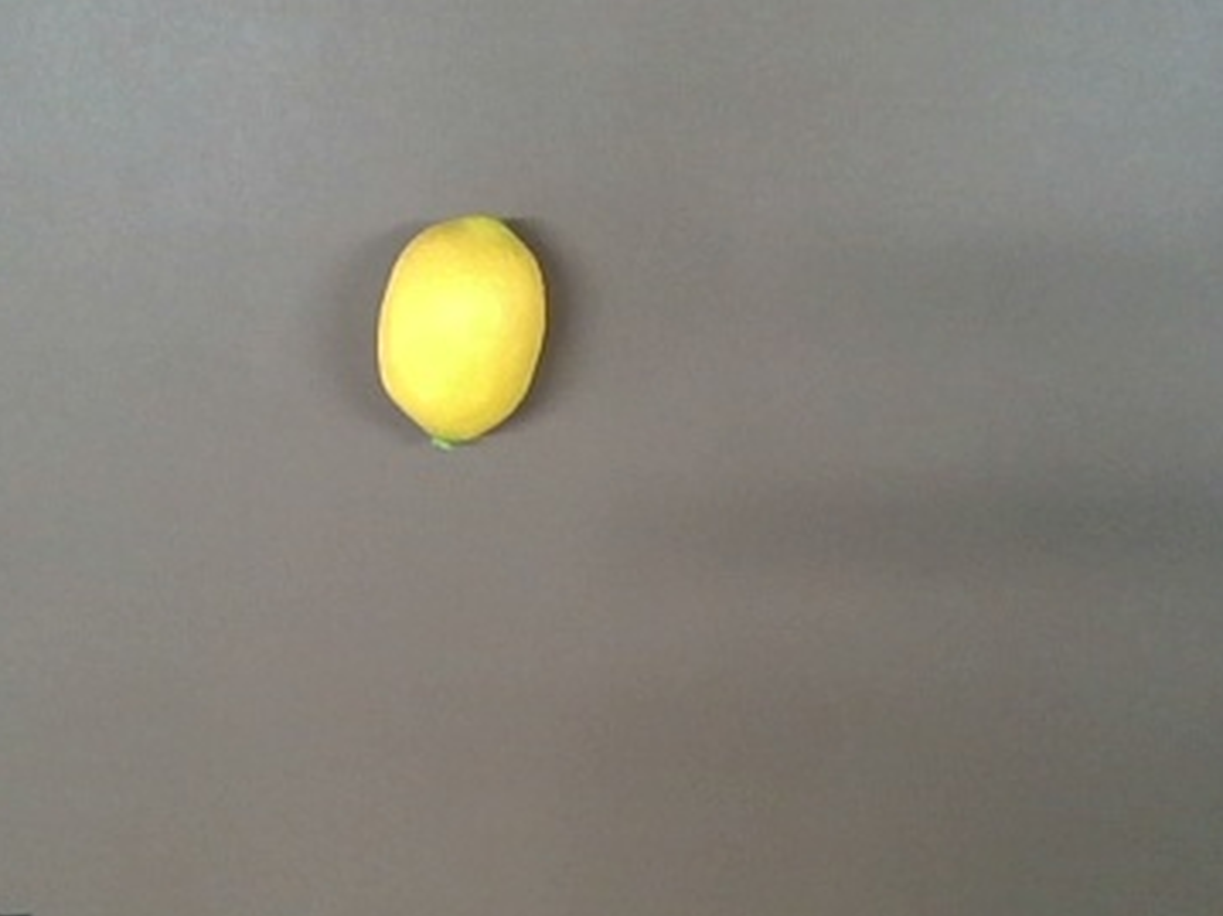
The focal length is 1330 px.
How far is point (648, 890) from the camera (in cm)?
60.1
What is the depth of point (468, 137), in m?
0.523
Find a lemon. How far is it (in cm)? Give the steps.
Position in the image: (468, 291)
Endpoints: (461, 219), (461, 440)
Apparent size = 440 - 219 = 221 px
Actual size ~ 8.3 cm
Distance from the camera = focal length * actual size / apparent size = 1330 * 8.3 / 221 = 50.0 cm
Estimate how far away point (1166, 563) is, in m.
0.556
